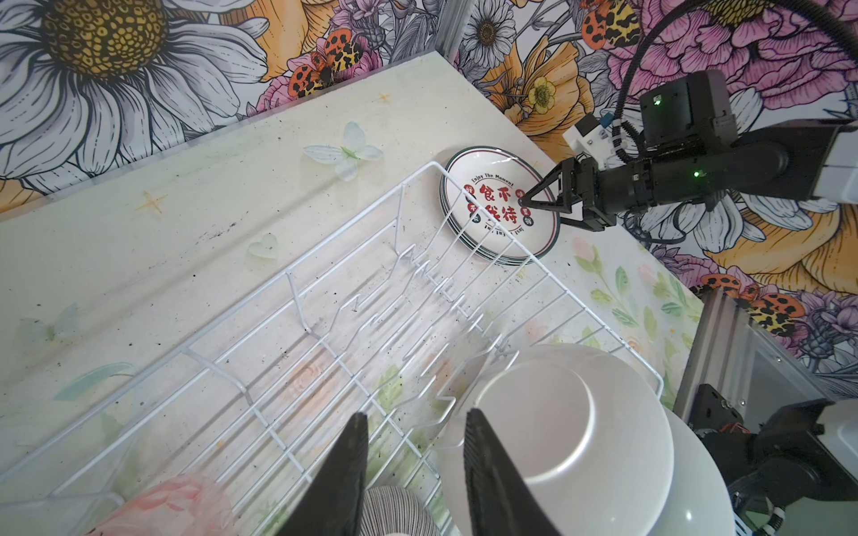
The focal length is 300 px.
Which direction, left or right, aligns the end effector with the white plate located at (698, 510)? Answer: Right
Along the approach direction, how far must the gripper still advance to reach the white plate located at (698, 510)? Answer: 0.045 metres
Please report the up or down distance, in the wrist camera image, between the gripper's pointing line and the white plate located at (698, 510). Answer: Down 0.142 metres
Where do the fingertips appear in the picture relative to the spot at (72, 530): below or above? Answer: Above
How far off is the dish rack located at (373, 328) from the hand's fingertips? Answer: 0.278 metres
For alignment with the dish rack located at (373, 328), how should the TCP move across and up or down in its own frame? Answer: Left 0.050 metres and down 0.147 metres
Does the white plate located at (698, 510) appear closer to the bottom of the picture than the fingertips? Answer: Yes
